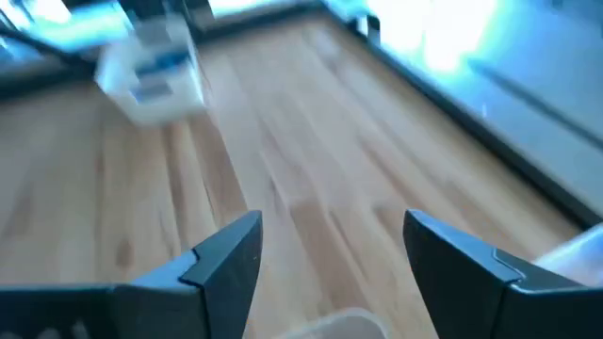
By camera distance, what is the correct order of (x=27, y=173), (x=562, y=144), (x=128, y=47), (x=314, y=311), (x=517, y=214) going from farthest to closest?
(x=128, y=47) > (x=27, y=173) > (x=562, y=144) > (x=517, y=214) > (x=314, y=311)

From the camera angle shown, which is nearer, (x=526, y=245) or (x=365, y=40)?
(x=526, y=245)

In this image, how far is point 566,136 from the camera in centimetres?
43.3

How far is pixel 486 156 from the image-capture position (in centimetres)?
40.6

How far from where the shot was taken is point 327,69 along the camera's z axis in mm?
574

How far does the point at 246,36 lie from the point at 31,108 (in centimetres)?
44.0

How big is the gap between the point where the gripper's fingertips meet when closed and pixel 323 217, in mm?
261

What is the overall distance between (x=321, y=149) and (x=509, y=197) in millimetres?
242

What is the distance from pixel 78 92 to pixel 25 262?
368 mm

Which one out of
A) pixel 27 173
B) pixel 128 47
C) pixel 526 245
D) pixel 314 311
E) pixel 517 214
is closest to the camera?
pixel 314 311

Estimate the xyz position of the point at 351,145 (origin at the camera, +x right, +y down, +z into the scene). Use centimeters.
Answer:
(6.3, -3.7, 44.2)

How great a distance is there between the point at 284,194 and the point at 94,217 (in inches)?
9.74

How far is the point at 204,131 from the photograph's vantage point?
1.598ft

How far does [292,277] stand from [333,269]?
4.4cm

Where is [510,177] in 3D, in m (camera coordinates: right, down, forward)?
(0.252, 0.008, 0.380)

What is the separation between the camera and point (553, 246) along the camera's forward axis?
1.051 feet

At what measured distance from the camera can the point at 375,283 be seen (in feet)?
1.023

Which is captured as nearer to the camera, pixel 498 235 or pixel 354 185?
pixel 498 235

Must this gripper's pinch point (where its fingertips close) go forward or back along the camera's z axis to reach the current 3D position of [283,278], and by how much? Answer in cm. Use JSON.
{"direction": "forward", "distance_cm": 21.4}

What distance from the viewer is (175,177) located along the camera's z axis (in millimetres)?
427

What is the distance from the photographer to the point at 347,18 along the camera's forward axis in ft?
2.168

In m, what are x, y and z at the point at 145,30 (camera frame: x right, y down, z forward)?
(-0.315, -0.272, 0.588)

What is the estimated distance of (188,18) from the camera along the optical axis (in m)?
0.681

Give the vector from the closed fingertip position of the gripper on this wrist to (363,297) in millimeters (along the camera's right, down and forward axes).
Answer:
(44, 107, 195)

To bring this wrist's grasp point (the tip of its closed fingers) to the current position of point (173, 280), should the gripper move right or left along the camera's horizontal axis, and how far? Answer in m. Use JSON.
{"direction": "left", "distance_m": 0.037}

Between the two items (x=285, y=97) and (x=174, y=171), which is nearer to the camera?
(x=174, y=171)

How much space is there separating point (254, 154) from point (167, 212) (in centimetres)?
13.9
